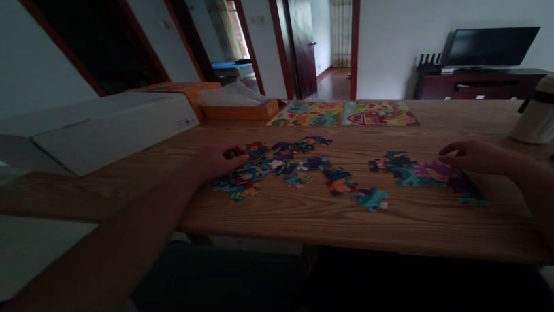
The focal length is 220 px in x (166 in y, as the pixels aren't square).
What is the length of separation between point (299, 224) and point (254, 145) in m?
0.309

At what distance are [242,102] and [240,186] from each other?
40.7 centimetres

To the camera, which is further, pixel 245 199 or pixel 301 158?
pixel 301 158

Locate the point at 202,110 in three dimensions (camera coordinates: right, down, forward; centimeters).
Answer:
(-24.2, -20.7, 80.0)

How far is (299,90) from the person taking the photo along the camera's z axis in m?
3.132

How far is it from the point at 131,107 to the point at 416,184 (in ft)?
2.241

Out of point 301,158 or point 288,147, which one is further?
point 288,147

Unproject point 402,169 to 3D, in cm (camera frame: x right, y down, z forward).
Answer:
(24.6, 3.5, 38.4)

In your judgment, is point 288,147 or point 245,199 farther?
point 288,147

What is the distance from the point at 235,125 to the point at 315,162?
363mm

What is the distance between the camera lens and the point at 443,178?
1.120 feet

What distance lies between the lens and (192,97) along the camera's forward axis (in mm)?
750

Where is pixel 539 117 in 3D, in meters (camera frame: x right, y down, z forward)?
(0.563, -0.109, 0.347)

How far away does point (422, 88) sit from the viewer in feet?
6.998

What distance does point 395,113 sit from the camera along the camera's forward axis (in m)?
0.660

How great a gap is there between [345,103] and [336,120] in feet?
0.734

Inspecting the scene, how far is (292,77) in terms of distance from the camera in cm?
284.8

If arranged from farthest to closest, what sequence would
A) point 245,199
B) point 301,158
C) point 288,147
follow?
1. point 288,147
2. point 301,158
3. point 245,199

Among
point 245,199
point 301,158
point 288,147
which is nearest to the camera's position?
point 245,199

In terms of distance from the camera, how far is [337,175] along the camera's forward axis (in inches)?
15.86

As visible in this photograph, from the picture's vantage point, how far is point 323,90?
529.4 cm

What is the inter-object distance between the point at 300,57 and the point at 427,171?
3129 mm

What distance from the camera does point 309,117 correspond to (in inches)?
27.87
